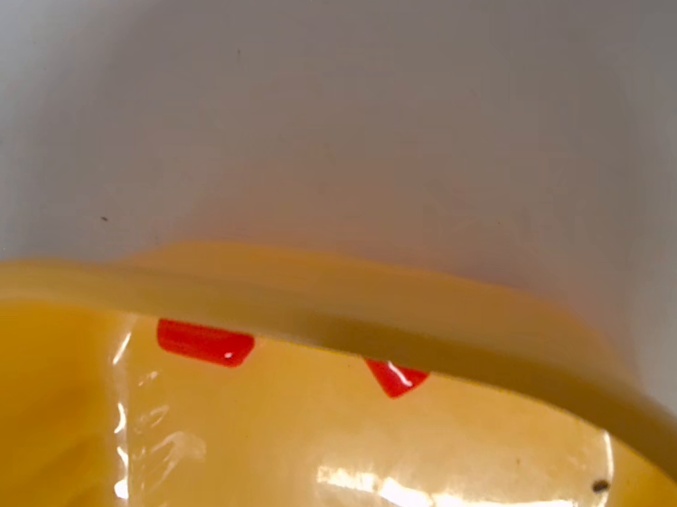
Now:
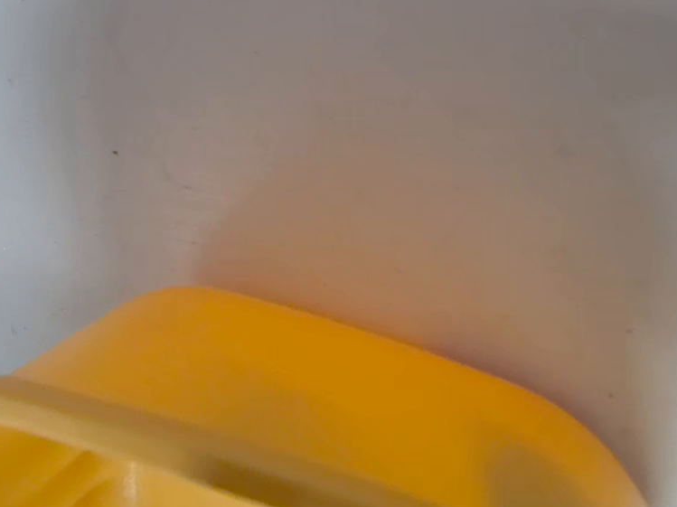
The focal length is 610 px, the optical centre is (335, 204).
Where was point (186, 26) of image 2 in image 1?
[216, 108]
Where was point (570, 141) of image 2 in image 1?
[532, 225]
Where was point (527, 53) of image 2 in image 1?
[505, 156]
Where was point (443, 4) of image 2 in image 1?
[446, 115]
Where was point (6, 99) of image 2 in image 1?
out of view
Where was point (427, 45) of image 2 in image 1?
[430, 144]
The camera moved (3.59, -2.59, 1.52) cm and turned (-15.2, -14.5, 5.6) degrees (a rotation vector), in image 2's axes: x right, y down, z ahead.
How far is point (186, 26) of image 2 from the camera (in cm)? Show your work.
Same point in image 1: (216, 108)
Lens distortion: small, but non-square pixels can throw off triangulation
Depth ≈ 13.0 cm
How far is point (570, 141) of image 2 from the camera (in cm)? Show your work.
Same point in image 1: (532, 225)
Lens distortion: small
Corrected for the turn = (532, 225) rotated by (15.2, 14.5, -5.6) degrees = (726, 20)
Disparity in x = 726 - 570 = 156 px
Pixels from centre = 726 - 335 = 391 px
Depth = (focal length * move right - pixels from centre * move ahead) / disparity = (610 * 3.59 - 391 * 1.52) / 156 = (2189.9 - 594.32) / 156 = 1595.58 / 156 = 10.2 cm
